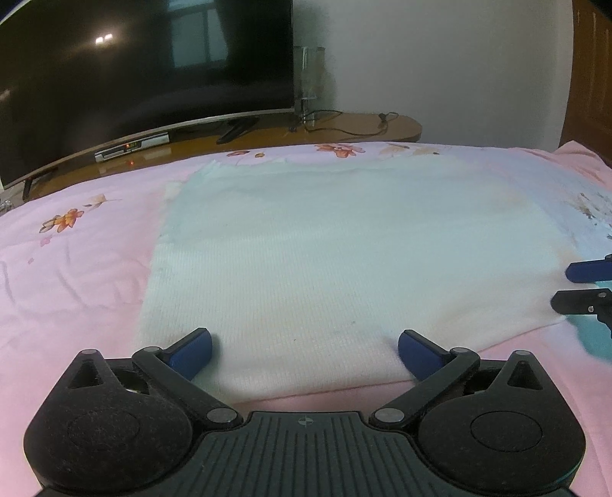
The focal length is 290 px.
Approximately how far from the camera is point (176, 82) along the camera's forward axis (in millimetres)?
665

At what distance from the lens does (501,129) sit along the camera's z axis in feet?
3.904

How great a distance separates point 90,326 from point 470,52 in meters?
1.601

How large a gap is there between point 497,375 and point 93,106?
1059 mm

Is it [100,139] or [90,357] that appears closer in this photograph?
[90,357]

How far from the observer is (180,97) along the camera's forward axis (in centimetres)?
70.1

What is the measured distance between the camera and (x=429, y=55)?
0.922 metres

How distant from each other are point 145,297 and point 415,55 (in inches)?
52.05

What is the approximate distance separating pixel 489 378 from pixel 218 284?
0.557 feet

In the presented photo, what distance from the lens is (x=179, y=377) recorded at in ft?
0.257

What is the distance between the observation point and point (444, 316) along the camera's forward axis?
0.168 m

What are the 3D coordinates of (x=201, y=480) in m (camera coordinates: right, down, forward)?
(-0.019, 0.040, 0.039)

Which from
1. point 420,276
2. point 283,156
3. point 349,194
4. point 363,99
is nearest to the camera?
point 420,276

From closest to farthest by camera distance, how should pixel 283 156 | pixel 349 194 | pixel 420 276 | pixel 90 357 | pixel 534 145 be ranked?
pixel 90 357
pixel 420 276
pixel 349 194
pixel 283 156
pixel 534 145

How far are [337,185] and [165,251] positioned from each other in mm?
194

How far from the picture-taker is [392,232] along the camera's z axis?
239 millimetres

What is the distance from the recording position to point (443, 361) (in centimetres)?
9.8

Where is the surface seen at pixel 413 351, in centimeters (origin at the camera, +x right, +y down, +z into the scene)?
(5.1, 4.1, 12.4)

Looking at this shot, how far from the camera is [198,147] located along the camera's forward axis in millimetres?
750

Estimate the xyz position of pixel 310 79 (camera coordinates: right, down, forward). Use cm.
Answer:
(2.0, -65.2, 86.3)

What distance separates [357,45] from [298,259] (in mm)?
1115

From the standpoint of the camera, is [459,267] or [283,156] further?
[283,156]

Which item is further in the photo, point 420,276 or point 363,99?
point 363,99
